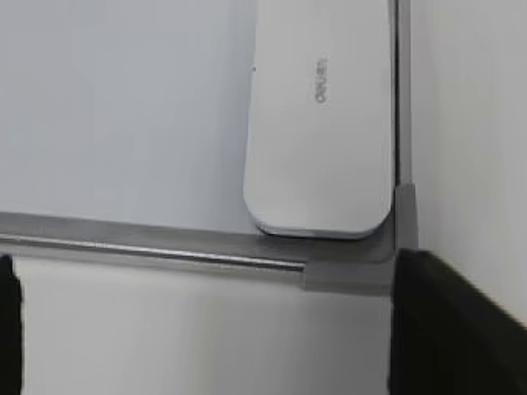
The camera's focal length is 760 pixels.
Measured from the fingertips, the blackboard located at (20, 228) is 24.7 centimetres away.
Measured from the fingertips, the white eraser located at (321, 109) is 22.1 centimetres away.
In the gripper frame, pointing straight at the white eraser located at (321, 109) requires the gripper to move down.
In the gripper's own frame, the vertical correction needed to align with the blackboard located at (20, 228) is 10.7 centimetres down.
